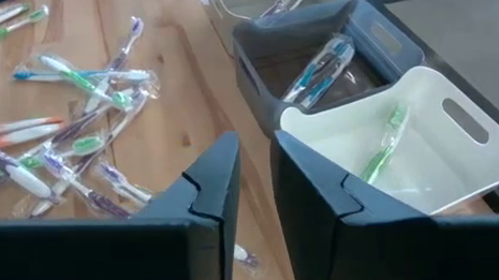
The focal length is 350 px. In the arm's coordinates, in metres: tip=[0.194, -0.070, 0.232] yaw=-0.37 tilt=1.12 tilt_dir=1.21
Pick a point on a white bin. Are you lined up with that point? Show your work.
White bin: at (449, 165)
Where the gripper would land if it went straight down: below the picture
Offset right in the picture ≈ 0.229 m
Offset up in the picture ≈ 0.142 m
Picture right, in the arm's axes = (cos(yaw), sin(yaw)) = (cos(-0.37), sin(-0.37)) = (0.932, -0.362)
Picture up, in the arm's axes = (-sin(yaw), cos(yaw)) = (0.362, 0.932)
Move = offset right × picture right + offset up × picture up = 0.229 × (0.932, -0.362) + 0.142 × (0.362, 0.932) = (0.265, 0.049) m
Target = tip + move = (0.194, -0.070) + (0.265, 0.049) = (0.459, -0.021) m
Distance to move = √(0.265² + 0.049²) = 0.269 m
Lined up (within 0.02 m)? 0.269 ≥ 0.02, so no
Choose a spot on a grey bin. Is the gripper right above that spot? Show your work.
Grey bin: at (275, 49)
Where the gripper would land if it went straight down: below the picture
Offset right in the picture ≈ 0.049 m
Offset up in the picture ≈ 0.310 m
Picture right, in the arm's axes = (cos(yaw), sin(yaw)) = (cos(-0.37), sin(-0.37)) = (0.932, -0.362)
Picture up, in the arm's axes = (-sin(yaw), cos(yaw)) = (0.362, 0.932)
Move = offset right × picture right + offset up × picture up = 0.049 × (0.932, -0.362) + 0.310 × (0.362, 0.932) = (0.158, 0.271) m
Target = tip + move = (0.194, -0.070) + (0.158, 0.271) = (0.352, 0.201) m
Distance to move = √(0.158² + 0.271²) = 0.314 m
Lined up (within 0.02 m)? 0.314 ≥ 0.02, so no
